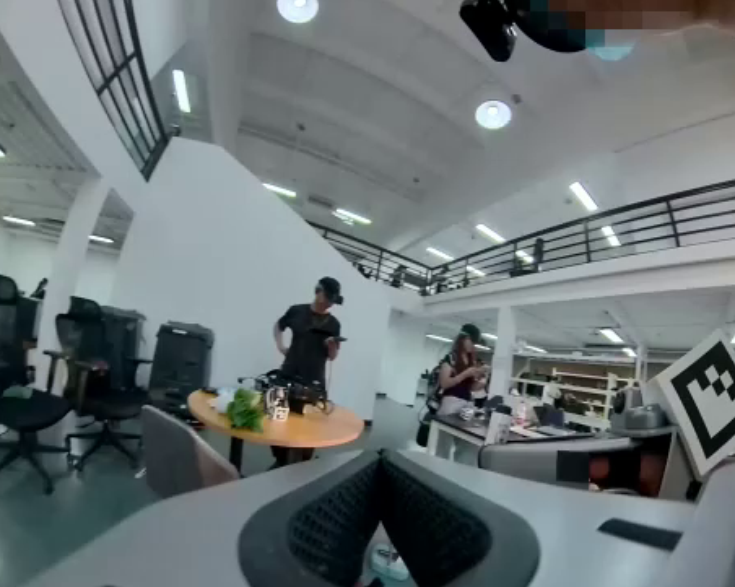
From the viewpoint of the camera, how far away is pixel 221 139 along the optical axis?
491.0cm

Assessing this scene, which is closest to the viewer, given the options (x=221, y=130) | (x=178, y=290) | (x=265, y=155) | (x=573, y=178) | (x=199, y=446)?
(x=199, y=446)

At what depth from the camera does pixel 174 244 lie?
119.57 inches

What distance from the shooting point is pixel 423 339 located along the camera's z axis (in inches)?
260.14

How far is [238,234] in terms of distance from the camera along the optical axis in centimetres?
347.9

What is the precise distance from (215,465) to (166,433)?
0.25 meters

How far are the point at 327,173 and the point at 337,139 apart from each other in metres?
1.15

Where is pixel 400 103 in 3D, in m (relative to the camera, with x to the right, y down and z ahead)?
(0.574, -3.586, 4.120)

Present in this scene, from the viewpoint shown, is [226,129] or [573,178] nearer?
[573,178]

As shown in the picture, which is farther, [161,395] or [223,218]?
[223,218]

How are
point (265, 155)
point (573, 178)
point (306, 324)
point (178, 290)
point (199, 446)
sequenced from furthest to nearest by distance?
point (265, 155), point (573, 178), point (178, 290), point (306, 324), point (199, 446)

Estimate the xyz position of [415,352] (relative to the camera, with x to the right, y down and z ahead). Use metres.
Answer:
(1.309, 1.586, 6.491)

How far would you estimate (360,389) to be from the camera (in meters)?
4.15

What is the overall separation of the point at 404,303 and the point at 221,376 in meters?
4.57

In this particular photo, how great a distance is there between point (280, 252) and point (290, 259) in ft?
0.59

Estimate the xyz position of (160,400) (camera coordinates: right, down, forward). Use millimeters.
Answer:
(-2140, 1010, 1951)

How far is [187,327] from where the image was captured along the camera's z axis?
237.0 cm

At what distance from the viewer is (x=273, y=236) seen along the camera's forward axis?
373.9cm

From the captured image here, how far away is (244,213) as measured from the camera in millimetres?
3555

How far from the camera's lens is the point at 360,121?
4.73 metres

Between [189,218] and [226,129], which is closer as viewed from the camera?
[189,218]

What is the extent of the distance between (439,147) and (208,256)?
4.68 m

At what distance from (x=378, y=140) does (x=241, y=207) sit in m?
3.28
